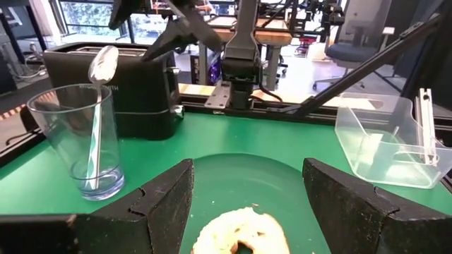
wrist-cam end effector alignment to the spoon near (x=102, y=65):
182mm left; 32mm up.
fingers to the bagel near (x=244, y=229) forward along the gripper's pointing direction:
104mm.
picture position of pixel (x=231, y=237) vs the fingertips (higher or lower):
Lower.
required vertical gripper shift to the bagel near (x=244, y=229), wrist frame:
136mm down.
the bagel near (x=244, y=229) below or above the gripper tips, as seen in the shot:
Below.
